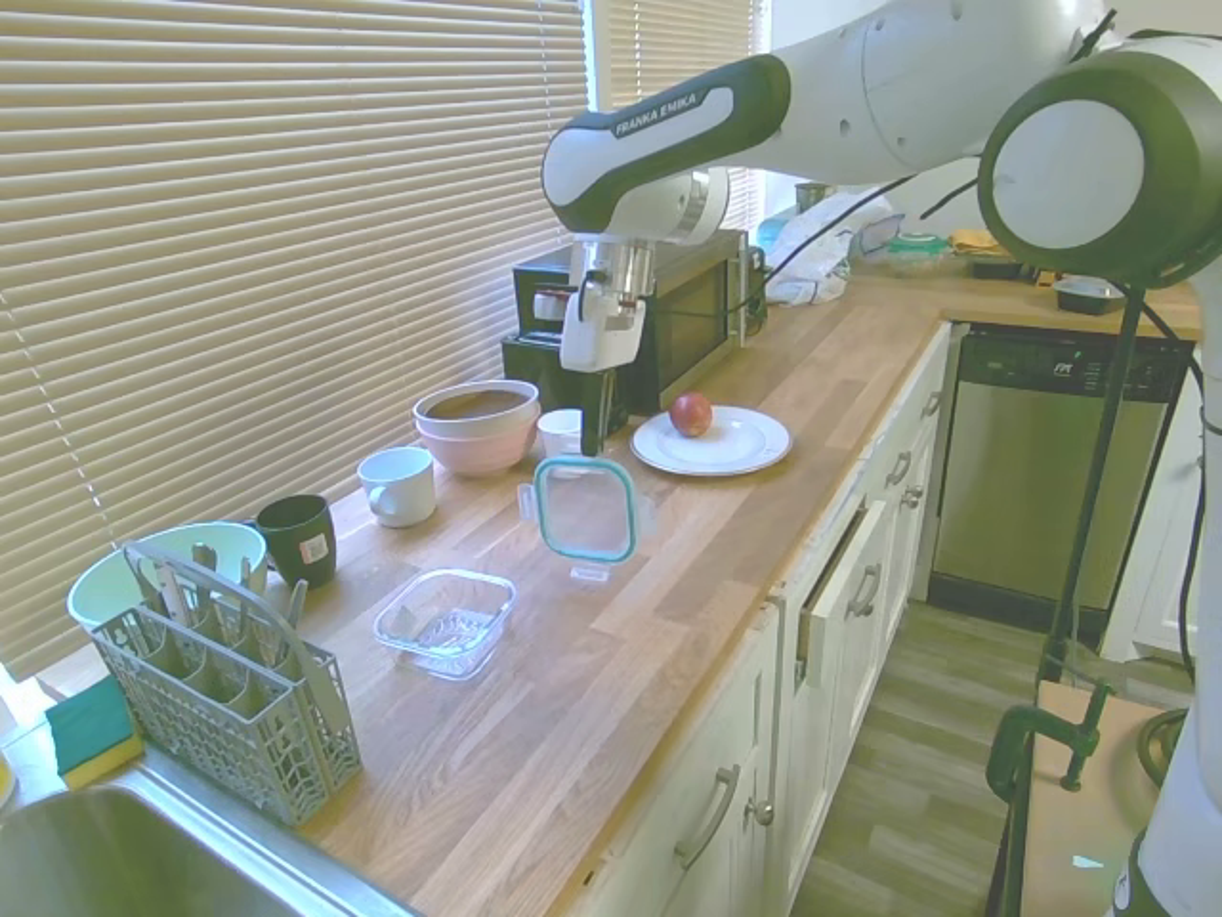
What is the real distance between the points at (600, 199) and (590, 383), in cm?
23.0
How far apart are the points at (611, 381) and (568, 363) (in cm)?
11.1
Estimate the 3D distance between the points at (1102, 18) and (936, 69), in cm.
8.3
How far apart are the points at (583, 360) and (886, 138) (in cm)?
33.3
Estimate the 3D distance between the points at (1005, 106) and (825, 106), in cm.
11.0
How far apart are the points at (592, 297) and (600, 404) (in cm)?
13.3
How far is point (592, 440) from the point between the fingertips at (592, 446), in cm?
1.2
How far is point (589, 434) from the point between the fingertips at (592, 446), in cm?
1.8
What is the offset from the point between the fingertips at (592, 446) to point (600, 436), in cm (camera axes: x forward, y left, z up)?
-1.5, -0.9, 1.0
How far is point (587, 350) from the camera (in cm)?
72.1
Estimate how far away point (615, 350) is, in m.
0.800
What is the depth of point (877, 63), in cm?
46.0
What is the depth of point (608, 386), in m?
0.821
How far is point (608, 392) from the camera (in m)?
0.825
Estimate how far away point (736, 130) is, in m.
0.518
